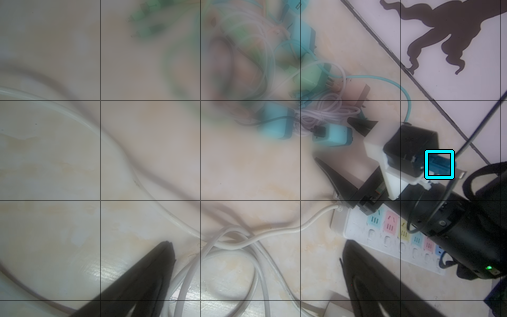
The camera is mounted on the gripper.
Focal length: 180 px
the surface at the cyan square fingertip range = 17.5 centimeters
